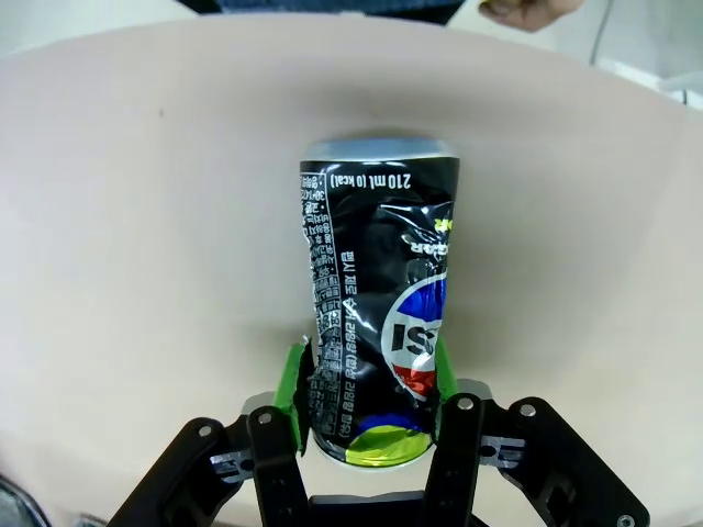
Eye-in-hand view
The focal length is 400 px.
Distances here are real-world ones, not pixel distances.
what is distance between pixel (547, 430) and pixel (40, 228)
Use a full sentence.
The distance separating pixel (547, 430) and pixel (40, 228) is roughly 24.8 centimetres.
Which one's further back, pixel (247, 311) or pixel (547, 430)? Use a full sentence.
From the camera's viewpoint, the farther of pixel (247, 311) and pixel (547, 430) is pixel (247, 311).
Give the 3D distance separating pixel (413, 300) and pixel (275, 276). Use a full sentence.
The distance from pixel (413, 300) to pixel (275, 276) is 6.8 centimetres.
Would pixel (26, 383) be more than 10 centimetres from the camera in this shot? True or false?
true
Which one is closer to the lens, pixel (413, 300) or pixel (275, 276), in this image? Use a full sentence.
In this photo, of pixel (413, 300) and pixel (275, 276), the one closer to the camera is pixel (413, 300).
